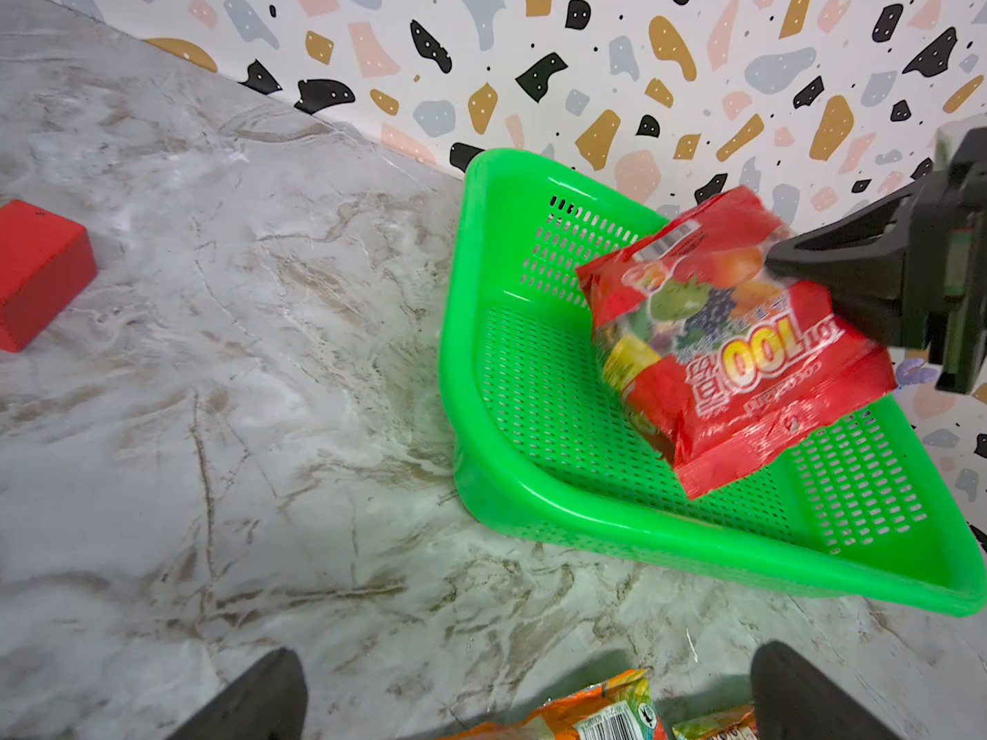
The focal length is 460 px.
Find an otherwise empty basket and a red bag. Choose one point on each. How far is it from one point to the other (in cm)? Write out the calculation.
Otherwise empty basket: at (660, 542), depth ~ 18.7 cm
Red bag: at (731, 334), depth ~ 23.9 cm
Gap across the image ~ 10.0 cm
Depth gap = 23.9 - 18.7 = 5.2 cm
Straight-line distance = sqrt(gap across the image**2 + depth gap**2) = sqrt(10.0**2 + 5.2**2) = 11.3 cm
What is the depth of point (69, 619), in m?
0.167
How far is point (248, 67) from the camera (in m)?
0.391
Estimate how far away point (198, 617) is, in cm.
18.3
